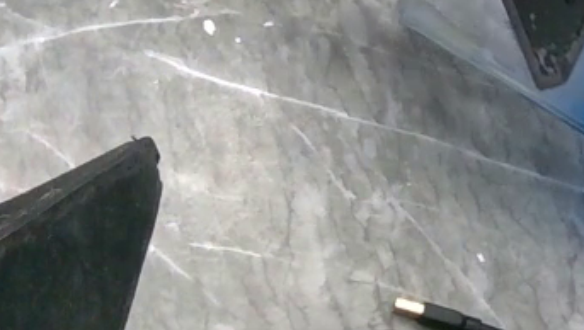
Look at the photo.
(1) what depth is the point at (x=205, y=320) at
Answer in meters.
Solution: 0.328 meters
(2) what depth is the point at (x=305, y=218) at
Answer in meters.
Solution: 0.345 meters
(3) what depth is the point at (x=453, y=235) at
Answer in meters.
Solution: 0.350 meters
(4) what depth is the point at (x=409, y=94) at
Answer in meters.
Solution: 0.369 meters
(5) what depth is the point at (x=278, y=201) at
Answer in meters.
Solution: 0.346 meters
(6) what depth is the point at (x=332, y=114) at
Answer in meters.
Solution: 0.361 meters
